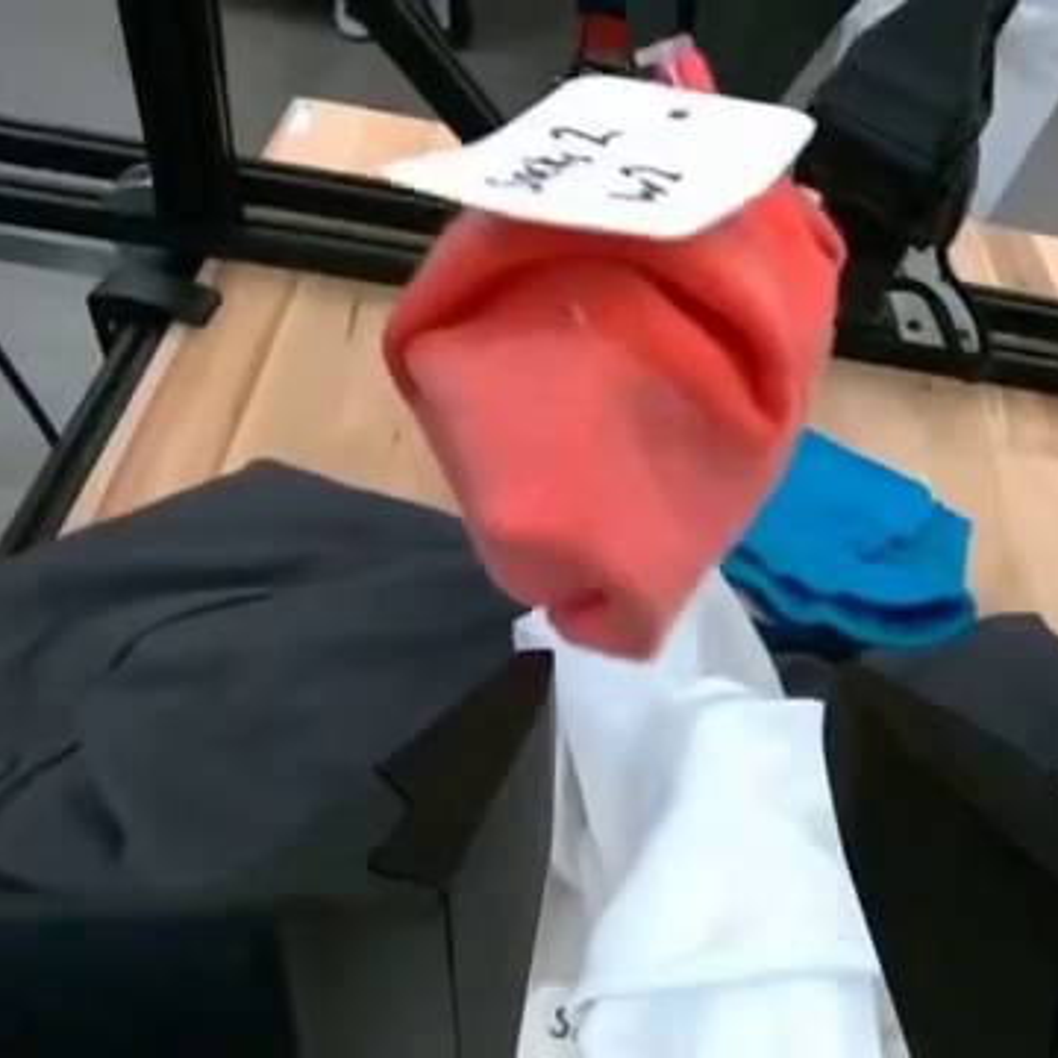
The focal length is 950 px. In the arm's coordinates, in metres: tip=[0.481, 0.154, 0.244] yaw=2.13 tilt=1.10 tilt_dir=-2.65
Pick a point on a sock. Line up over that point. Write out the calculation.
Sock: at (612, 383)
Spot straight below the gripper: (571, 1033)
Offset right in the picture ≈ -0.013 m (measured parallel to the ground, though from here the point appears right of the landing spot)
Offset up in the picture ≈ 0.024 m
Picture right, in the arm's axes = (cos(yaw), sin(yaw)) = (cos(2.13), sin(2.13)) = (-0.531, 0.848)
Picture up, in the arm's axes = (-sin(yaw), cos(yaw)) = (-0.848, -0.531)
Move = offset right × picture right + offset up × picture up = -0.013 × (-0.531, 0.848) + 0.024 × (-0.848, -0.531) = (-0.013, -0.024) m
Target = tip + move = (0.481, 0.154) + (-0.013, -0.024) = (0.468, 0.130) m
Length of the move = √((-0.013)² + (-0.024)²) = 0.027 m
Lined up before moving (within 0.02 m)? 0.027 ≥ 0.02, so no
